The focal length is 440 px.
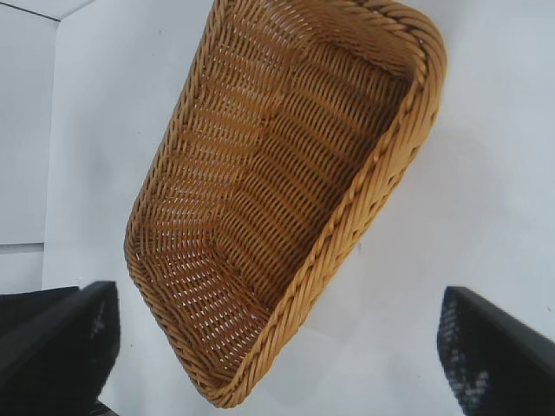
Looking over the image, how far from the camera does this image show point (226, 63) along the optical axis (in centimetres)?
33.7

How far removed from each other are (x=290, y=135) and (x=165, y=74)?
8.22 inches

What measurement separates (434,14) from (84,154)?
493 mm

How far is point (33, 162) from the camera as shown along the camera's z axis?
701mm

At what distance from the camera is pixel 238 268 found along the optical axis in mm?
395

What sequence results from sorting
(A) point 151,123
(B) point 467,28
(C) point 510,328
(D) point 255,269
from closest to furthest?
(C) point 510,328 → (B) point 467,28 → (D) point 255,269 → (A) point 151,123

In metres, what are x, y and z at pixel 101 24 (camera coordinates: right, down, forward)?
(-0.233, -0.229, 0.591)

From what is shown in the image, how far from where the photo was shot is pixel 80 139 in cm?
62.7

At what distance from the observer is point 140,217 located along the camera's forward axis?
36.7 cm

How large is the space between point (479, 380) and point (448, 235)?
186 millimetres

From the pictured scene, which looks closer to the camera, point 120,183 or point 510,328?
point 510,328

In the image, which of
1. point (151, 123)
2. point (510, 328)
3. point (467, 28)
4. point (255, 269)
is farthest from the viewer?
point (151, 123)

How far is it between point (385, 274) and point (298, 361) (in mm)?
107

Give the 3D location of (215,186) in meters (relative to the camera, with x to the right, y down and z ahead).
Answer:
(-0.057, -0.012, 0.391)

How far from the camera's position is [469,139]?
27.3 centimetres

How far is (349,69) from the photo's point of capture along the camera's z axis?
32.8 cm

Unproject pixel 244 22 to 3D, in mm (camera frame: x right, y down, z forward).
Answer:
(-27, -129, 328)

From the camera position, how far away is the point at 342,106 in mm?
331

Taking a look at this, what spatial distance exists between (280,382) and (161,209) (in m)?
0.172

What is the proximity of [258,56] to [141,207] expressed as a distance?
152 mm

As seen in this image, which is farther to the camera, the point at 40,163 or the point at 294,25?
the point at 40,163

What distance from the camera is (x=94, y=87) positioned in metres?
0.601

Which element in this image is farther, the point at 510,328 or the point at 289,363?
the point at 289,363
